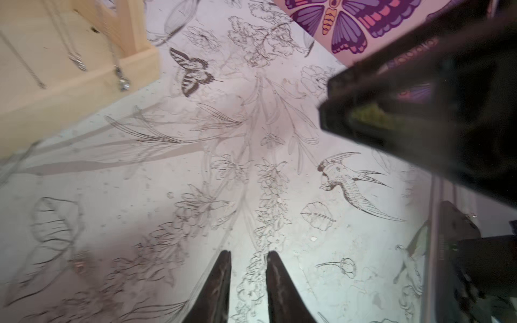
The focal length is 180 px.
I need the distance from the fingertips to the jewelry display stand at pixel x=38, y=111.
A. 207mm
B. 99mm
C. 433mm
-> A
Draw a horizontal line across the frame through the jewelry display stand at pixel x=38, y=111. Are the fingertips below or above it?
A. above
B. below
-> B
